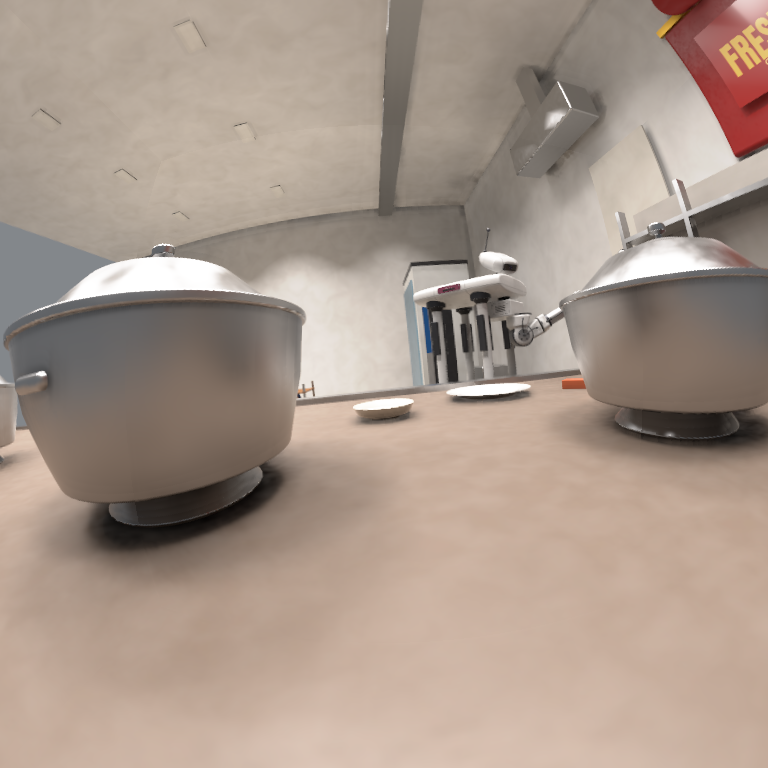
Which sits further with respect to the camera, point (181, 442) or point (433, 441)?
point (433, 441)

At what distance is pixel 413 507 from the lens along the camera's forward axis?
1.041 feet

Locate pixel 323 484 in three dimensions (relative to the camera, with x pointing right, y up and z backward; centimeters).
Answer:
(-7.8, -13.0, -40.7)

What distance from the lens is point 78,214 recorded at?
3039 mm

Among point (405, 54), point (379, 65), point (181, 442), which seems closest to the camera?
point (181, 442)

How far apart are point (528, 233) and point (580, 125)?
1.761 meters

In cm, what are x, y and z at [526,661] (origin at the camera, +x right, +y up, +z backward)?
(7.0, -13.6, -11.1)

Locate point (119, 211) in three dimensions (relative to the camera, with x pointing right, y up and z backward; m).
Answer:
(-4.173, 2.721, -3.505)

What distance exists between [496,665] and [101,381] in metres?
0.313

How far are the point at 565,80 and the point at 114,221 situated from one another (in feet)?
21.261

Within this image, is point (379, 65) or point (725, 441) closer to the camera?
point (725, 441)

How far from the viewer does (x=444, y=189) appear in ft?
16.301

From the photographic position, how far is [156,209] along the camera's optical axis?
389.0cm

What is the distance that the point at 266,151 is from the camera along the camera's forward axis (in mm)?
3311

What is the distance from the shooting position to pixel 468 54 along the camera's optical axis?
1926 millimetres

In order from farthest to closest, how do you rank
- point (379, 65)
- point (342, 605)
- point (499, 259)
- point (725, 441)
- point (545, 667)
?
point (379, 65) → point (499, 259) → point (725, 441) → point (342, 605) → point (545, 667)

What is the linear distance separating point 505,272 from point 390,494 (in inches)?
56.11

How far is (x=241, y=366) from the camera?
0.280m

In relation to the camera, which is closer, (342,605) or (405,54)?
(342,605)

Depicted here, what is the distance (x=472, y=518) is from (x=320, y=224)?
20.583 ft

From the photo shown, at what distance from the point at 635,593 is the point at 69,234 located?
701.8cm

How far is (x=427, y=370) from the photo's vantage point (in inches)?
143.37

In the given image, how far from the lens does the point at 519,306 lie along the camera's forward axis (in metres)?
1.523
